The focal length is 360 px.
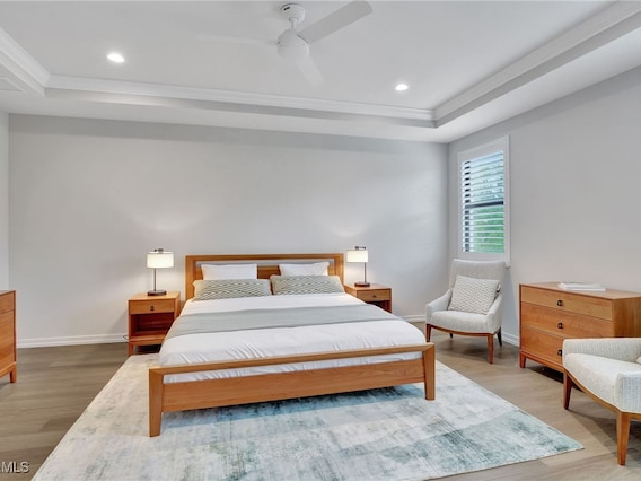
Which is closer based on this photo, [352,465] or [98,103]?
[352,465]

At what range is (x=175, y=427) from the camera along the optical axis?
240 centimetres

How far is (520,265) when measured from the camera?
4311 millimetres

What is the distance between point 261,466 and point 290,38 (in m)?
2.66

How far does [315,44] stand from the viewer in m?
3.02

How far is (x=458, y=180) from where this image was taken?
17.6 feet

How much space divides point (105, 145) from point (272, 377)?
3.63 m

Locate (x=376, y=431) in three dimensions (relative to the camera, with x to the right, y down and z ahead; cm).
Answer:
(37, 127, 237)

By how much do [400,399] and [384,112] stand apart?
3.38 m

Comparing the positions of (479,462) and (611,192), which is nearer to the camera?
(479,462)

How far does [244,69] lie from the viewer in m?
3.41

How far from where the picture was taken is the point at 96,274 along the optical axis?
4312mm

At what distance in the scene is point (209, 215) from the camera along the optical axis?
4.65m

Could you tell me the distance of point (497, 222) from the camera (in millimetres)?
4679

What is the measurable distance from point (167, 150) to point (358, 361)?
140 inches

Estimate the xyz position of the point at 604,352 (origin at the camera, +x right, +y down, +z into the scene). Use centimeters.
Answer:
(206, 82, 264)

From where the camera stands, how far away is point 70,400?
280 centimetres

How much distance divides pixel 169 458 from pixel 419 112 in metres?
4.52

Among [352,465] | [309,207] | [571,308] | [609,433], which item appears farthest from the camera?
[309,207]

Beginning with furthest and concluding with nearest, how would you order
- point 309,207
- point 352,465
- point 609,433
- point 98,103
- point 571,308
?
point 309,207 → point 98,103 → point 571,308 → point 609,433 → point 352,465

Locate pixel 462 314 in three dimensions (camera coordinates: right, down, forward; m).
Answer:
(1.58, 0.83, 4.02)

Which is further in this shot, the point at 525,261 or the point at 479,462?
the point at 525,261

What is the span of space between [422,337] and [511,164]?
9.02ft
